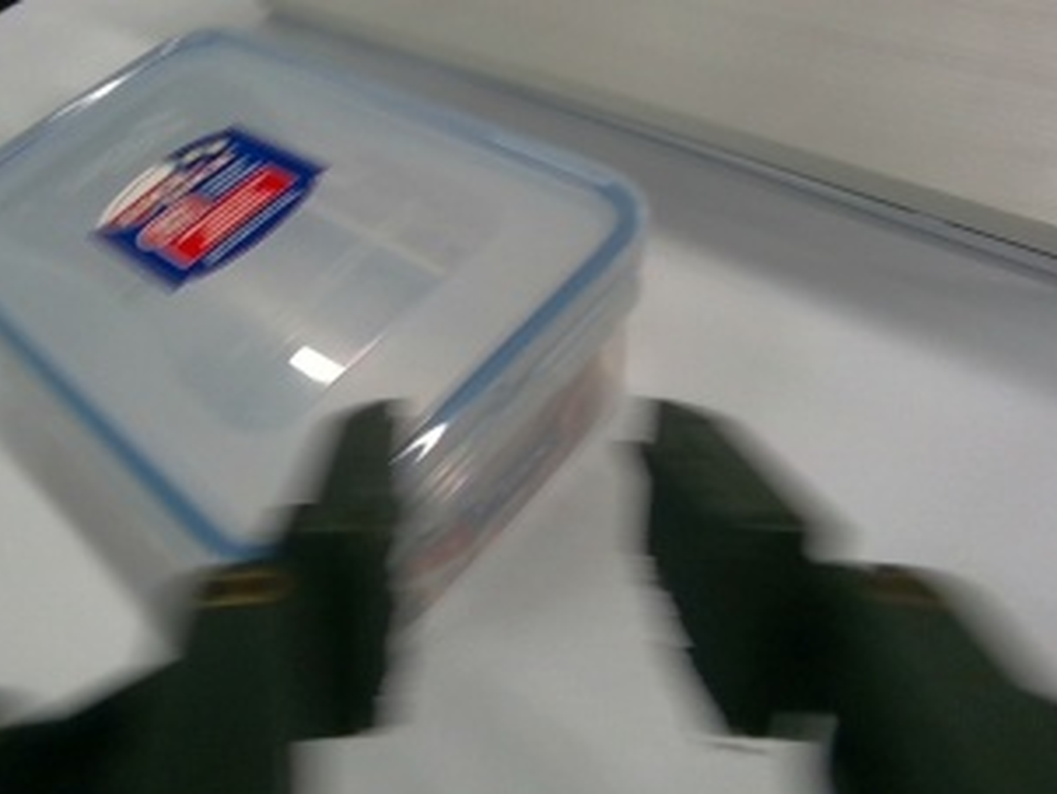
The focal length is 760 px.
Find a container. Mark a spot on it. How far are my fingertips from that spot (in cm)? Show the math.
Where the fingertips would meet: pixel (517, 463), depth ~ 11.2 cm
Container: pixel (260, 250), depth ~ 18.4 cm
Ahead = object depth - fingertip depth = 18.4 - 11.2 = 7.2 cm
Right of the fingertips ~ -5.6 cm
Down from the fingertips ~ -4.7 cm
Total distance = sqrt(ahead**2 + right**2 + down**2) = sqrt(7.2**2 + (-5.6)**2 + (-4.7)**2) = 10.3 cm
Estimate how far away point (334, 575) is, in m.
0.076
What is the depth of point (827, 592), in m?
0.072
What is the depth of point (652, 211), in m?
0.262
